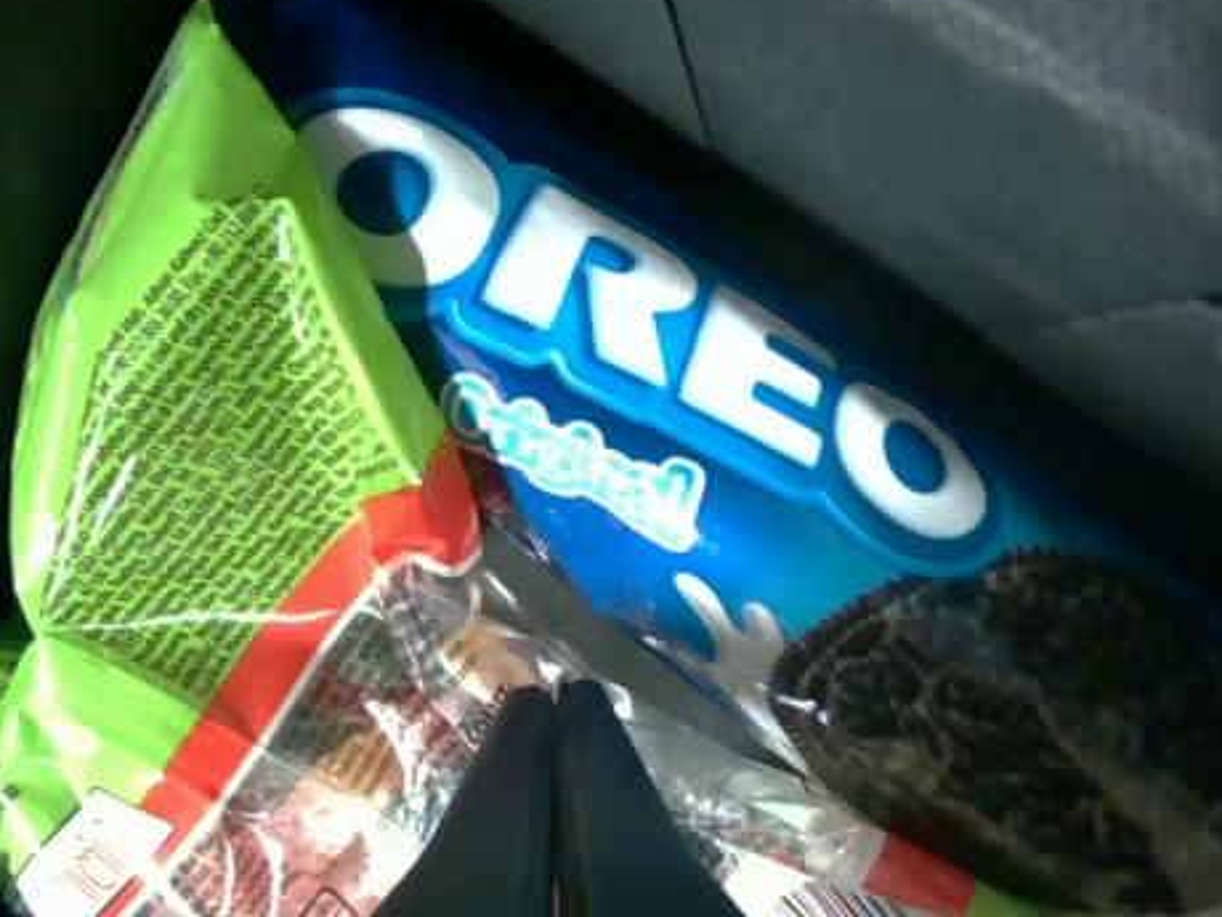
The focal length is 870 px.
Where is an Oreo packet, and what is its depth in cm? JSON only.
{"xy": [960, 655], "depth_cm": 8.0}
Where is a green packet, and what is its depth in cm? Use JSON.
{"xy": [240, 479], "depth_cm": 10.2}
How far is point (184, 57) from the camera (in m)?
0.10
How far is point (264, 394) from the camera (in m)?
0.10
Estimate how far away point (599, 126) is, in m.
0.11
